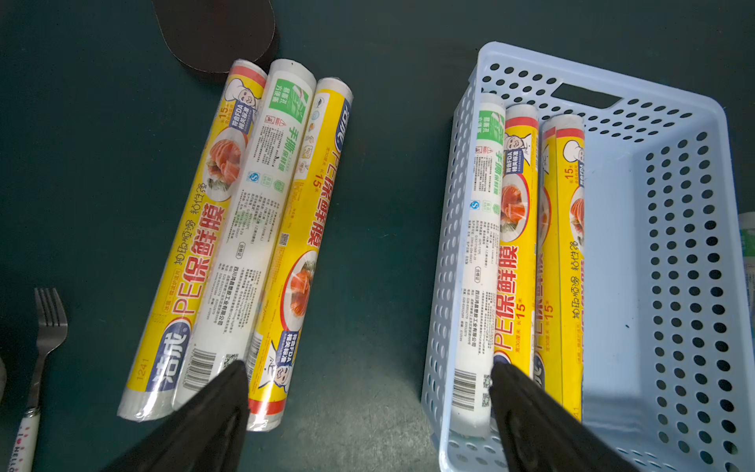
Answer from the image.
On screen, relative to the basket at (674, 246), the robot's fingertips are lower.
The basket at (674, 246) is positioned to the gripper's right.
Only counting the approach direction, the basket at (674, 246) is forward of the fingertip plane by 17.5 cm.
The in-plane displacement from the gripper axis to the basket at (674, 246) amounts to 31.3 cm to the right and 5.0 cm down.
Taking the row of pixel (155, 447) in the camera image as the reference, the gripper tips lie above it.
